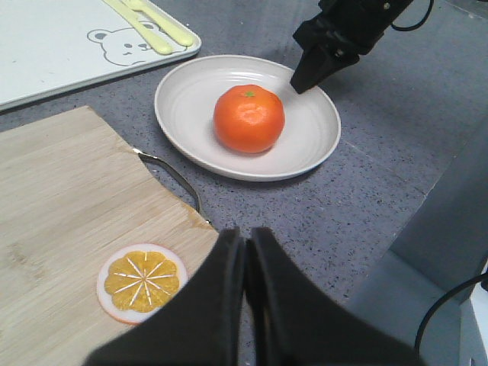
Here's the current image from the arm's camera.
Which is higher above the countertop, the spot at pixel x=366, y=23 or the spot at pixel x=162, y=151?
the spot at pixel x=366, y=23
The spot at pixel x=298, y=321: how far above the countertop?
0.194 m
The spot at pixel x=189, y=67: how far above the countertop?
0.028 m
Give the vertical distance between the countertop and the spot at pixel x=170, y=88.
0.026 m
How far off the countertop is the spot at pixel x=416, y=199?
0.000 m
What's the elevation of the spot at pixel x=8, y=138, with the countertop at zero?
0.019 m
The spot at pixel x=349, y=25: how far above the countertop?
0.116 m
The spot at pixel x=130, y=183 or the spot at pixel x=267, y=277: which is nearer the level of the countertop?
the spot at pixel x=130, y=183
